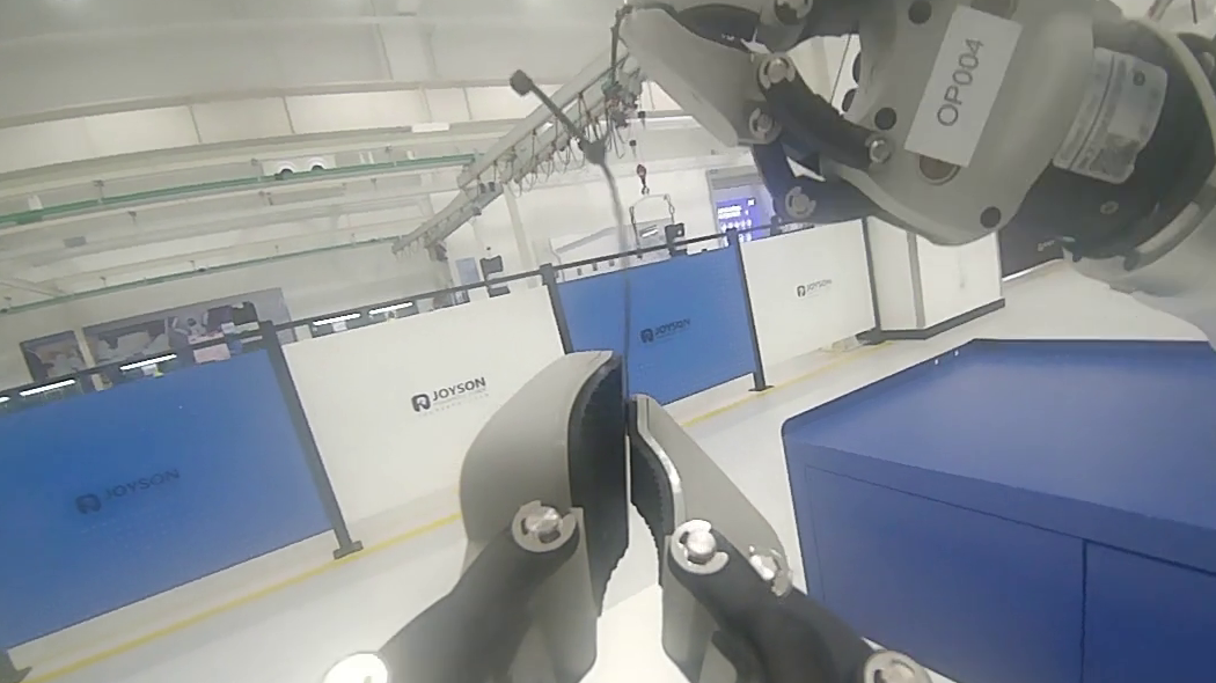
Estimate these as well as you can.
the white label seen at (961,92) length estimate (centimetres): 3.6
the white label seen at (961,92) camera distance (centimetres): 13.9
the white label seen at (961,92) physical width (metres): 0.018
